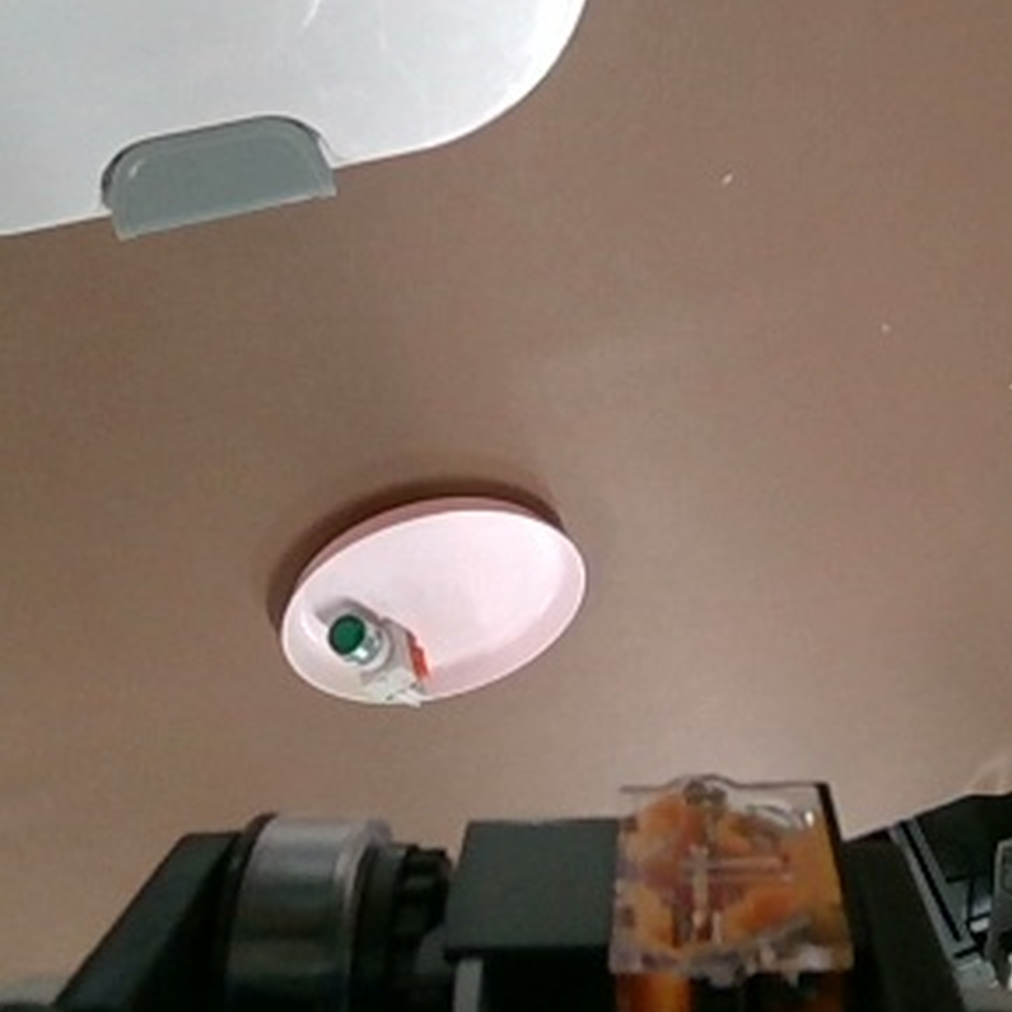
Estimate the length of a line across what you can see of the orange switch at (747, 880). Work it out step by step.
Real span: about 2.3 cm
Edge pixels: (614, 880), (838, 880)
Span in the image = 838 - 614 = 224 px
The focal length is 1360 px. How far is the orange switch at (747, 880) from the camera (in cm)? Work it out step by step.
Depth = focal length * real span / span in the image = 1360 * 2.3 / 224 = 14.0 cm
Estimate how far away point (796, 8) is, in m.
0.601
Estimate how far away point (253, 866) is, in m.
0.141
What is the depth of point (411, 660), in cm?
83.5
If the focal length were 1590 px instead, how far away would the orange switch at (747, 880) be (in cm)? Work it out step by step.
Depth = focal length * real span / span in the image = 1590 * 2.3 / 224 = 16.3 cm
